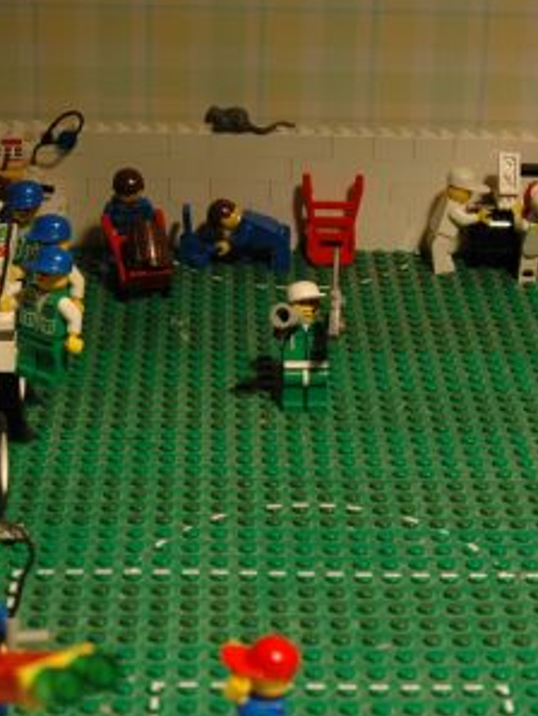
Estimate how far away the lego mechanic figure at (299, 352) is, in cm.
64.1
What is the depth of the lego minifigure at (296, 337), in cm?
64.1
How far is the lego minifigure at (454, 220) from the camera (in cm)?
75.7
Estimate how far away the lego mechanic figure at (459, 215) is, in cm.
75.7
